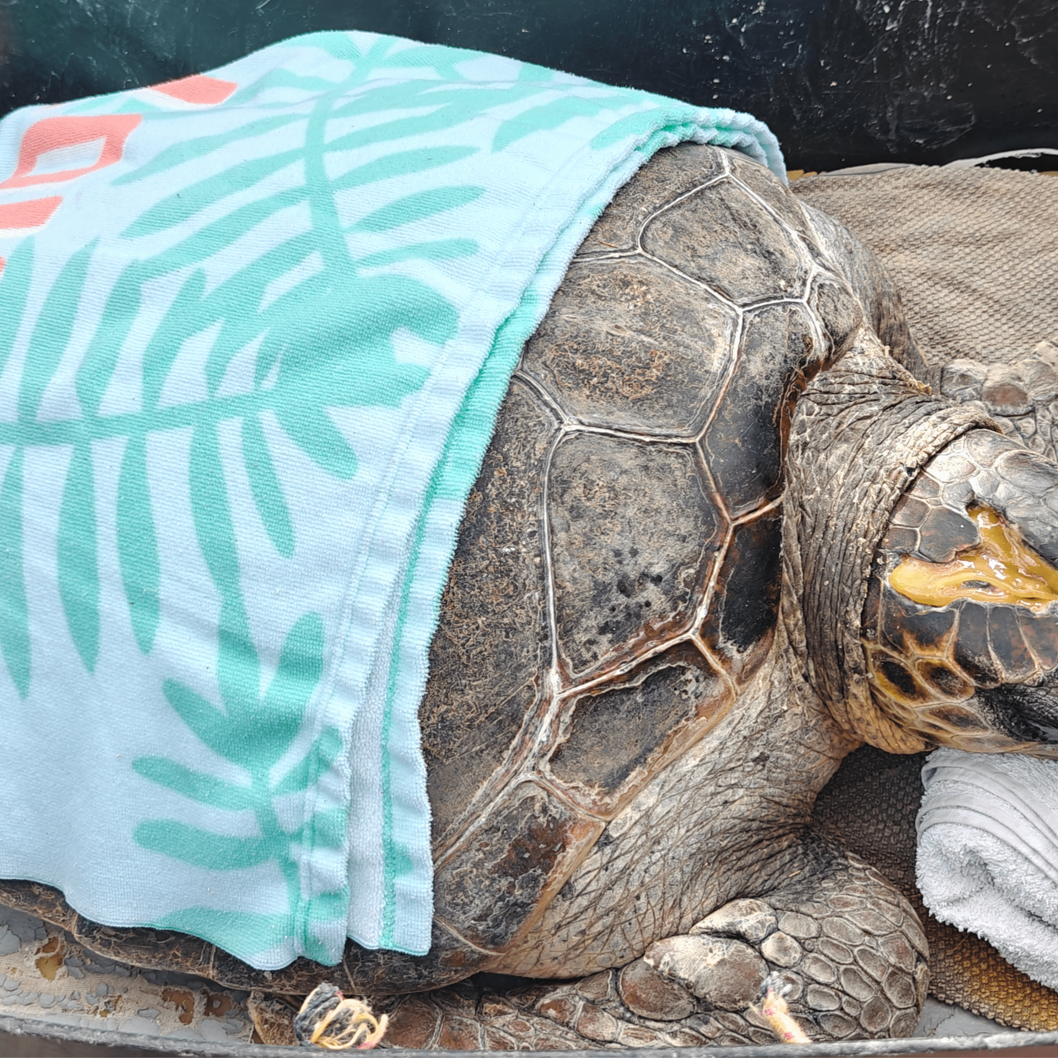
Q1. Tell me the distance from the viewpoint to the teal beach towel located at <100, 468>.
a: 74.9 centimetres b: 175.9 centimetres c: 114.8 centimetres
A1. a: 74.9 centimetres

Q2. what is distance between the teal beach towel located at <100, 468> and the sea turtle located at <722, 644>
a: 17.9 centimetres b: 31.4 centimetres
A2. b: 31.4 centimetres

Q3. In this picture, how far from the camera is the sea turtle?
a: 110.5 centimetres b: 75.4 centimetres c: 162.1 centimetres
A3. b: 75.4 centimetres

